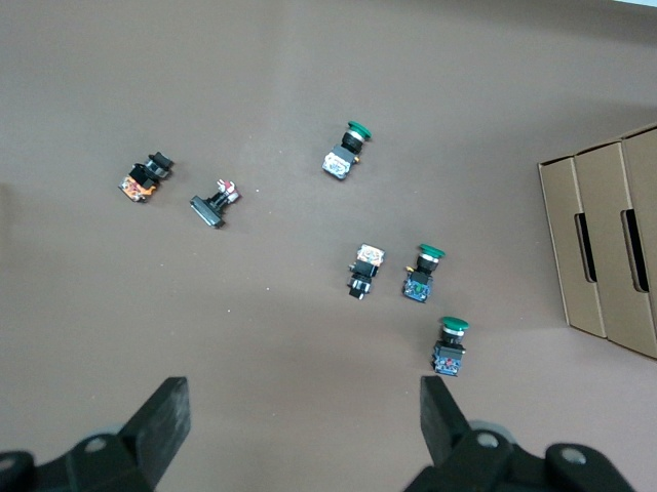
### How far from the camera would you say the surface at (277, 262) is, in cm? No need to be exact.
59 cm

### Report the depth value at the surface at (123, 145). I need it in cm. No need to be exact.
59 cm

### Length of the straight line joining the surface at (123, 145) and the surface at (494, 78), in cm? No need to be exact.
55 cm

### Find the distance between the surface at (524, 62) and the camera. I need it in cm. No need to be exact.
56 cm

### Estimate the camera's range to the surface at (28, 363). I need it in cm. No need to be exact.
61 cm

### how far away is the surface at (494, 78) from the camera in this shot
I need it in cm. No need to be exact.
57 cm

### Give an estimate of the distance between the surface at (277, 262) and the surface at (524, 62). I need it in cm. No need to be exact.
46 cm

